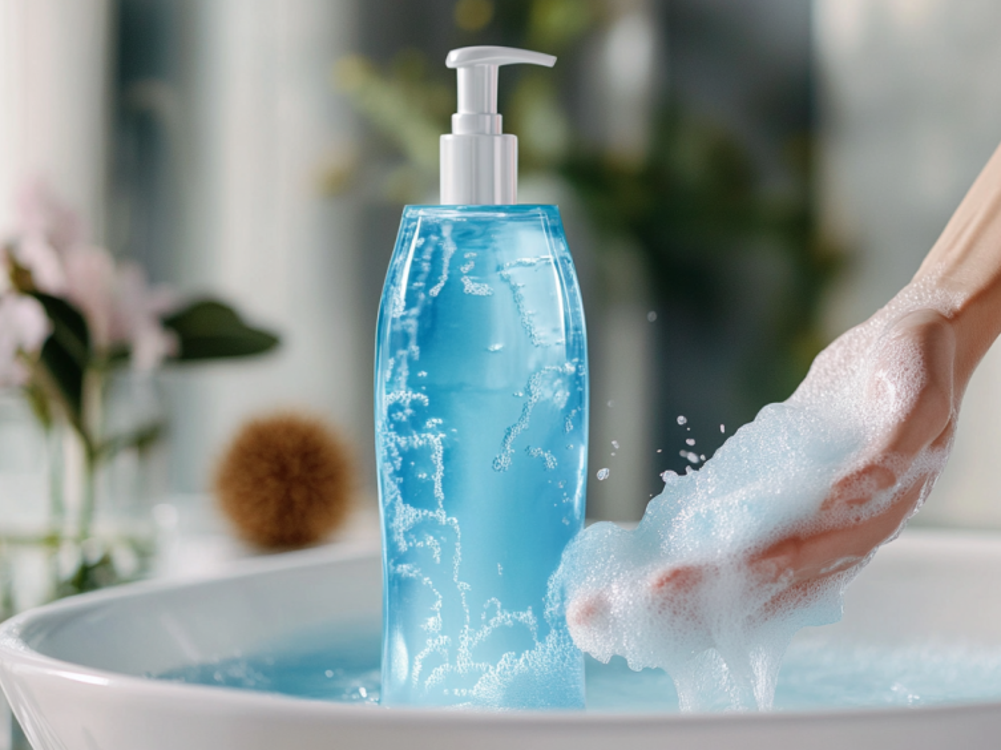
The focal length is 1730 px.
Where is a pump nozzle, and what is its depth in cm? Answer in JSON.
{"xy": [480, 129], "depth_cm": 52.2}
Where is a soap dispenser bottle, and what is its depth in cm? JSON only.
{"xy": [479, 428], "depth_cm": 51.1}
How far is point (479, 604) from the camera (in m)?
0.509
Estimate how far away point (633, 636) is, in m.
0.471
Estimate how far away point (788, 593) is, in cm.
47.5
